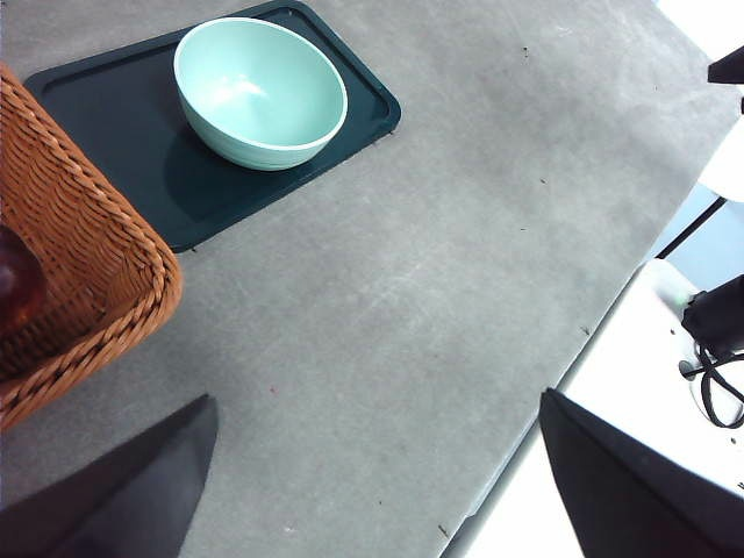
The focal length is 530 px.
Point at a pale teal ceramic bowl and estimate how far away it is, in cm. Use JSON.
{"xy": [264, 101], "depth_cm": 43.0}
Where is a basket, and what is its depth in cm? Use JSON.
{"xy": [112, 272], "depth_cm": 29.9}
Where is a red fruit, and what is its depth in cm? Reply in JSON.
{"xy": [21, 276], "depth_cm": 25.7}
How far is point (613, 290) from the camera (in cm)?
50.0
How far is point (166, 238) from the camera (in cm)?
35.2
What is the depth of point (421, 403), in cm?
37.3
